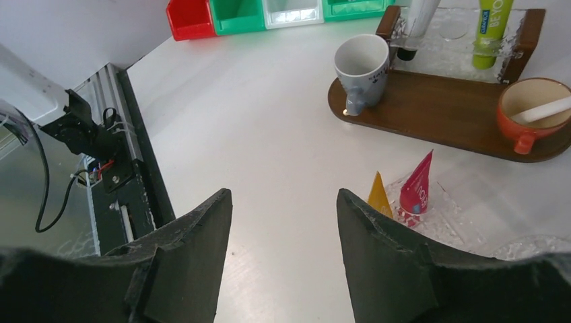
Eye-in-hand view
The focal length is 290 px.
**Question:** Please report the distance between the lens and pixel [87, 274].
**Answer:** 4.3 cm.

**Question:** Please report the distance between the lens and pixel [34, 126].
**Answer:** 77.0 cm.

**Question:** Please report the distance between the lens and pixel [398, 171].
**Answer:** 40.0 cm.

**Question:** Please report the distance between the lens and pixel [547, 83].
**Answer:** 30.8 cm.

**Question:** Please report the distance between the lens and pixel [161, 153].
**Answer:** 57.8 cm.

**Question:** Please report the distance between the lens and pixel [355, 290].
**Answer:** 11.2 cm.

